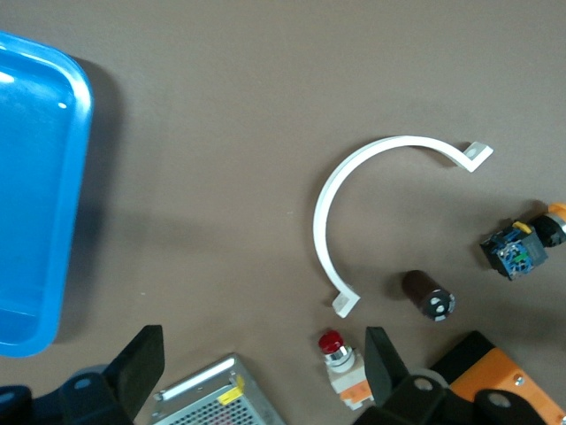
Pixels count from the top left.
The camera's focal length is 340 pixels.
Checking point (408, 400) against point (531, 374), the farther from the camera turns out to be point (531, 374).
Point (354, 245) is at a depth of 0.329 metres.
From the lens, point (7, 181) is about 0.296 metres away.
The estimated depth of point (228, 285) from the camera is 0.332 metres.
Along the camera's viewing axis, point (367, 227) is 0.325 metres out.
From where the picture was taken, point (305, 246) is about 0.327 metres away.
